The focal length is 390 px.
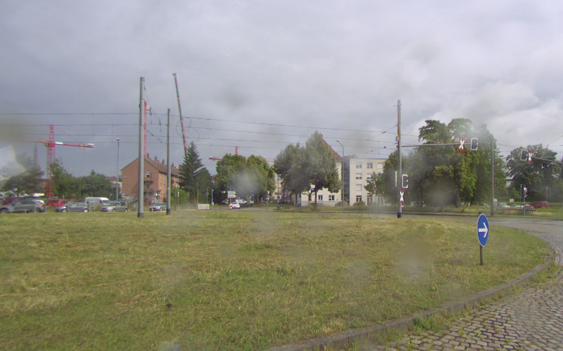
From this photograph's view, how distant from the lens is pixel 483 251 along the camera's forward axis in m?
8.19

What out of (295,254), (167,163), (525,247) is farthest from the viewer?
(167,163)

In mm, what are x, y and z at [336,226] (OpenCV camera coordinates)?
(2061, 1833, 14351)

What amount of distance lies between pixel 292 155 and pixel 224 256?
5431 cm

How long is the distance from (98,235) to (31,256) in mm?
2734

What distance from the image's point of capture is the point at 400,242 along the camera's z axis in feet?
31.1

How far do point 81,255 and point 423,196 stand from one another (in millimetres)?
64648

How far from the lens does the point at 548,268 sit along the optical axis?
21.9ft

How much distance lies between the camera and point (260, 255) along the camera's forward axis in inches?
307

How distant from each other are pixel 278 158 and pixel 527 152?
1734 inches

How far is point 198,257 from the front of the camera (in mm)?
7664

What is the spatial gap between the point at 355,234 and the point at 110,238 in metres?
6.58

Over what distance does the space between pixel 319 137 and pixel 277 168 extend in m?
13.0

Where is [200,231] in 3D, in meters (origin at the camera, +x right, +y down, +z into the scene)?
(-2.46, 1.65, 12.17)

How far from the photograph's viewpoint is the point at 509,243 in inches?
369

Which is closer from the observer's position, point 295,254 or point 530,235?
point 295,254

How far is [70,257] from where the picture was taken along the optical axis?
7470mm

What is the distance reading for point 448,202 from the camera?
5924 centimetres

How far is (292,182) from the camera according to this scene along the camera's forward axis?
2506 inches

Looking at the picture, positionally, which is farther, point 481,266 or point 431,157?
point 431,157

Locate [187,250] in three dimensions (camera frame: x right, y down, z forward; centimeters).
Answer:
(-198, 155, 848)

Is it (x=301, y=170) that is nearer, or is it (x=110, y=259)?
(x=110, y=259)

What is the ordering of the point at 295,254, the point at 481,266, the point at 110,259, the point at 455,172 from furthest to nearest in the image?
the point at 455,172
the point at 295,254
the point at 110,259
the point at 481,266
